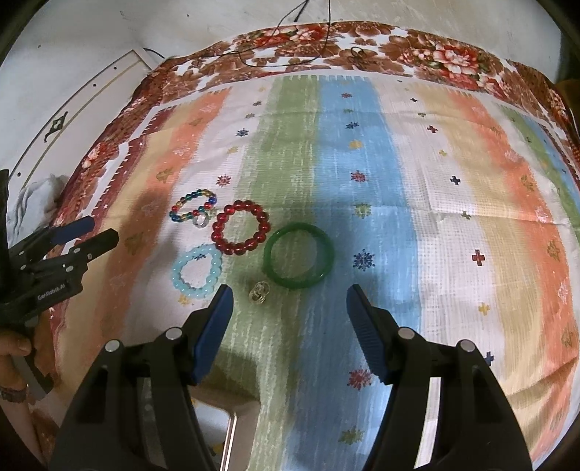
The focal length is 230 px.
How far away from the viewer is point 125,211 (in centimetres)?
32.9

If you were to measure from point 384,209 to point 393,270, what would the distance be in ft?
0.244

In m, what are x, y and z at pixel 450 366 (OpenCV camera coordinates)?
(0.060, 0.049, 0.057)

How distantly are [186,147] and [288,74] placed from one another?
1.070 ft

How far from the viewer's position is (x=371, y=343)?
3.12 inches

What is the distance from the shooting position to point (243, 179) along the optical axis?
311 millimetres

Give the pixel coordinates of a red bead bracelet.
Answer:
(241, 228)

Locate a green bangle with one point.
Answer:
[299, 256]

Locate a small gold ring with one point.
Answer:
(259,291)

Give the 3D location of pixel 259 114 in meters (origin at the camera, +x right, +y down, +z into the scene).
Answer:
(-0.059, -0.235, 0.390)

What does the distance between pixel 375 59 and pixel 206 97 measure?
0.503 meters

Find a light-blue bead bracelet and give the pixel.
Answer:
(197, 267)

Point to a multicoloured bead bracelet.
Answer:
(193, 205)

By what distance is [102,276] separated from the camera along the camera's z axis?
0.864 feet

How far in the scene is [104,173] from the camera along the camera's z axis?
42.6 cm

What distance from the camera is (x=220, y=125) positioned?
39.6 cm

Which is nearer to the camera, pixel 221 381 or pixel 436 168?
pixel 221 381

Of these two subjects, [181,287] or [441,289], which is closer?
[441,289]

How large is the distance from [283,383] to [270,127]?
37.6 cm

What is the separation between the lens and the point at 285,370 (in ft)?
0.592

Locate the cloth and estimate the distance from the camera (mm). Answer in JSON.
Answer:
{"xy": [401, 180], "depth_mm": 260}

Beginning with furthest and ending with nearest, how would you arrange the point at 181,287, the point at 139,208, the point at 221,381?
the point at 139,208, the point at 181,287, the point at 221,381

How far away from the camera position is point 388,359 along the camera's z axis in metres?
0.065
